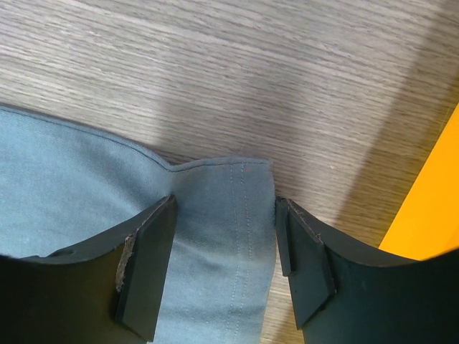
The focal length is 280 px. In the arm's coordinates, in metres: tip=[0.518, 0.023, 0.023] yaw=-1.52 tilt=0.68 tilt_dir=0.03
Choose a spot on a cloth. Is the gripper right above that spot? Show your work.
Cloth: pixel (75, 179)
Going straight down, the gripper lands at: (225, 204)
Offset right in the picture ≈ -0.079 m
Offset up in the picture ≈ 0.013 m
Picture right, in the arm's axes = (cos(yaw), sin(yaw)) = (cos(-1.52), sin(-1.52)) = (0.051, -0.999)
Picture up, in the arm's axes = (-sin(yaw), cos(yaw)) = (0.999, 0.051)
Move = offset right × picture right + offset up × picture up = -0.079 × (0.051, -0.999) + 0.013 × (0.999, 0.051) = (0.009, 0.080) m
Target = tip + move = (0.518, 0.023) + (0.009, 0.080) = (0.527, 0.103) m
Length of the move = √(0.009² + 0.080²) = 0.081 m
Lined up (within 0.02 m)? 0.081 ≥ 0.02, so no
